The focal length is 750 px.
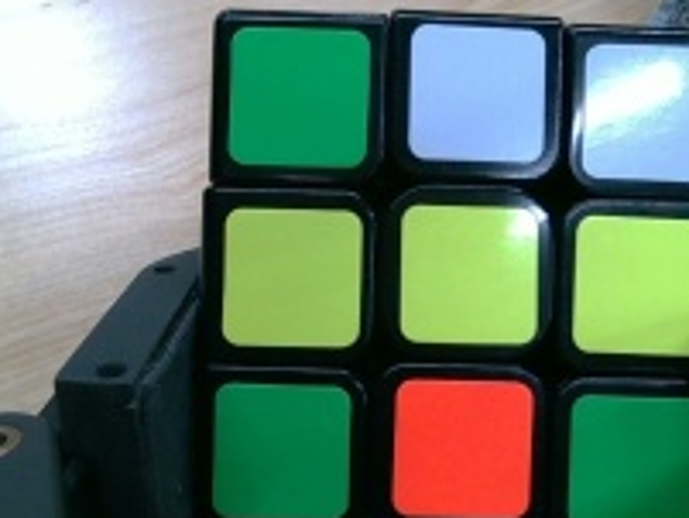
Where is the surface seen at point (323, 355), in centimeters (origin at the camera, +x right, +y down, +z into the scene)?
(-0.2, 1.1, 8.4)

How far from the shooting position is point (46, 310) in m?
0.155

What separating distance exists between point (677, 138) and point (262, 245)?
4.8 cm

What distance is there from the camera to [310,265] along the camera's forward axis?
0.083m

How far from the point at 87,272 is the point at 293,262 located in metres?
0.094

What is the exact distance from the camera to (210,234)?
0.084m

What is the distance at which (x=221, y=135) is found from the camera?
85mm

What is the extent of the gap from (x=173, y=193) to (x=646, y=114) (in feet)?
0.411

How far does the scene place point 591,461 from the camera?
8.1cm

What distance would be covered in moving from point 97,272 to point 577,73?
0.381ft

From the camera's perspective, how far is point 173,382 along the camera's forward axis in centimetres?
7.8

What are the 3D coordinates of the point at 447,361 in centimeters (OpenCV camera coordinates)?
(1.2, 1.2, 8.3)

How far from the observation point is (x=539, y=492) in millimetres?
82

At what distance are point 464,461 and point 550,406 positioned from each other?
1.1 cm

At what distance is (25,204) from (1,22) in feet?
0.257

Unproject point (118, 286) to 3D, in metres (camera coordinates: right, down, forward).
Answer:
(-0.049, 0.006, 0.161)

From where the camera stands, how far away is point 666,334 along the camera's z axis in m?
0.081

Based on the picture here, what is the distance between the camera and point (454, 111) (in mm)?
82
